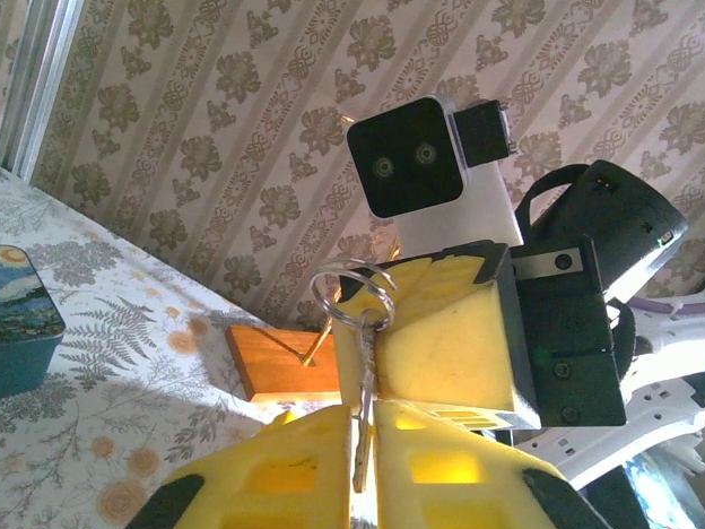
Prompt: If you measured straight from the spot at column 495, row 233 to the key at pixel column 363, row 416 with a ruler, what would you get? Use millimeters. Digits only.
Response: 115

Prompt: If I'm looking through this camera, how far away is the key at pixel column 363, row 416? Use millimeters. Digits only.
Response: 90

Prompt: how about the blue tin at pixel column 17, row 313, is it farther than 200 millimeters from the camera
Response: Yep

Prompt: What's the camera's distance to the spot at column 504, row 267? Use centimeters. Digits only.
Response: 13.0

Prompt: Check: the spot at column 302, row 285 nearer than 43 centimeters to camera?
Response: Nope

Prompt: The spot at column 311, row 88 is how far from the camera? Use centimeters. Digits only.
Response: 62.2

